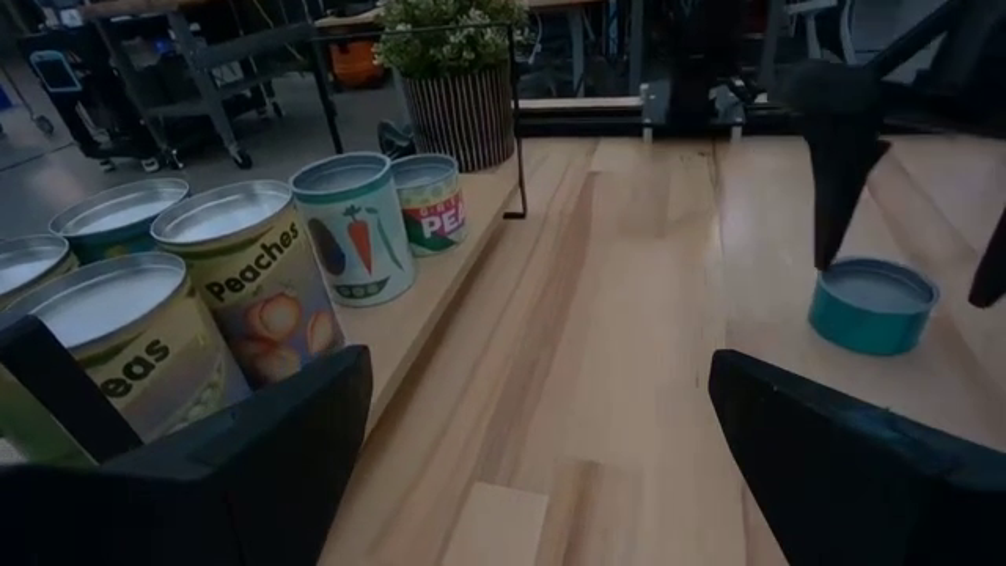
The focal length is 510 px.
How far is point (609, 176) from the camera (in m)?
0.581
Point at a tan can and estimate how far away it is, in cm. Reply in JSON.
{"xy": [123, 312], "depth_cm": 18.7}
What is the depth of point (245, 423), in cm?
6.9
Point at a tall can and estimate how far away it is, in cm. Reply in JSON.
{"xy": [425, 173], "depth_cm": 39.6}
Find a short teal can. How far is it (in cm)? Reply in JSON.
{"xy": [874, 296], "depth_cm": 32.7}
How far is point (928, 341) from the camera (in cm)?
32.4
